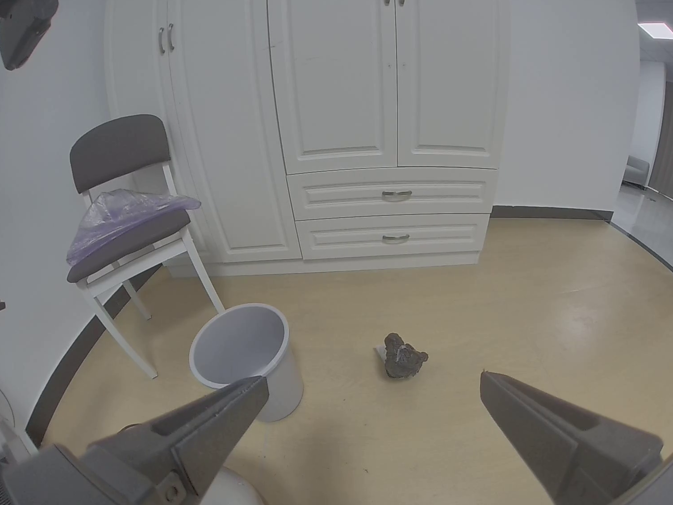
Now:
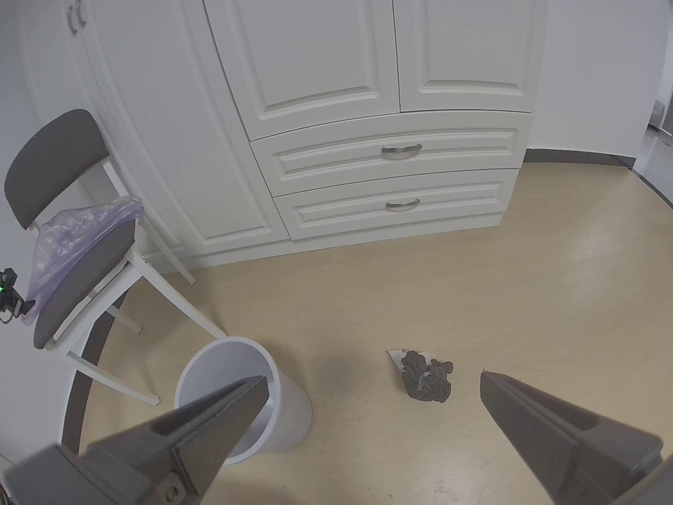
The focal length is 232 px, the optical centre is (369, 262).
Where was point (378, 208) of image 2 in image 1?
[376, 240]
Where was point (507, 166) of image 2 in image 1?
[480, 211]
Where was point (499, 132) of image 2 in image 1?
[472, 184]
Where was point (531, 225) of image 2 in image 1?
[506, 265]
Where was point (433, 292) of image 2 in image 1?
[417, 308]
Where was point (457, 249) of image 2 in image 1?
[440, 279]
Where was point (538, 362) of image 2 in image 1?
[507, 365]
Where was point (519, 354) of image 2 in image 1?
[489, 358]
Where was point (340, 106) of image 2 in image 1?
[355, 158]
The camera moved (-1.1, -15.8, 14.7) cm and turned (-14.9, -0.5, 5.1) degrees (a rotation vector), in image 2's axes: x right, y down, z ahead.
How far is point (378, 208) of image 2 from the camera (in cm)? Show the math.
Match in image 1: (376, 240)
Lens distortion: small
Corrected for the turn = (376, 240) rotated by (14.9, 0.5, -5.1) degrees = (374, 175)
Shift in y = 175 − 208 = -33 px
Pixels from centre = 175 − 262 = -87 px
Depth = (focal length × move down − pixels from centre × move ahead) ÷ shift = (232 × (-15.8) − (-87) × 14.7) ÷ (-33) = (-3665.6 − (-1278.9)) ÷ (-33) = -2386.7 ÷ (-33) = 72.3 cm
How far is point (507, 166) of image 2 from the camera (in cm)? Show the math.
Match in image 1: (480, 211)
Lens distortion: too large to triangulate
Depth ≈ 63.5 cm
